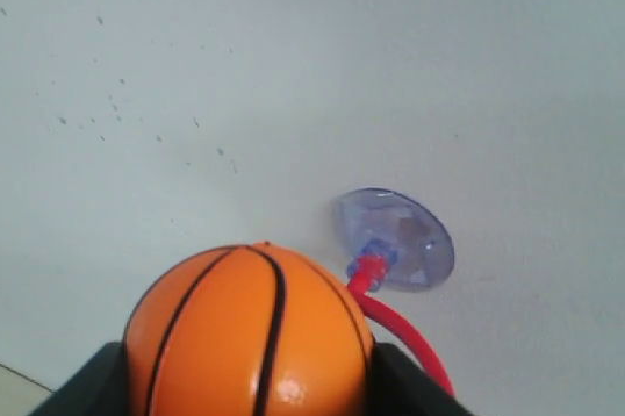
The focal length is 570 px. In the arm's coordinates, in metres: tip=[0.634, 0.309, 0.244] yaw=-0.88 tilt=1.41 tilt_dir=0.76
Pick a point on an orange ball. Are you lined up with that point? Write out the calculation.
Orange ball: at (249, 385)
Going straight down, the gripper lands at: (249, 384)
Offset right in the picture ≈ 0.006 m
Offset up in the picture ≈ -0.016 m
Picture right, in the arm's axes = (cos(yaw), sin(yaw)) = (cos(-0.88), sin(-0.88)) = (0.637, -0.771)
Picture up, in the arm's axes = (-sin(yaw), cos(yaw)) = (0.771, 0.637)
Move = offset right × picture right + offset up × picture up = 0.006 × (0.637, -0.771) + (-0.016) × (0.771, 0.637) = (-0.009, -0.015) m
New position = tip + move = (0.634, 0.309) + (-0.009, -0.015) = (0.625, 0.294) m
Length of the move = √((-0.009)² + (-0.015)²) = 0.017 m
Lined up (within 0.02 m)? 0.017 < 0.02, so yes
